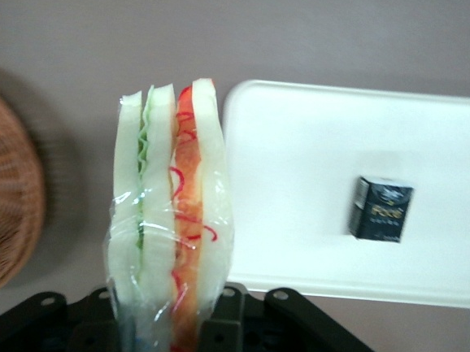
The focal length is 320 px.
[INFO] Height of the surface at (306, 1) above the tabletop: 0.0 centimetres
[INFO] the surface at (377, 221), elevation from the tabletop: 2.6 centimetres
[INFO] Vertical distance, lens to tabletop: 37.2 centimetres
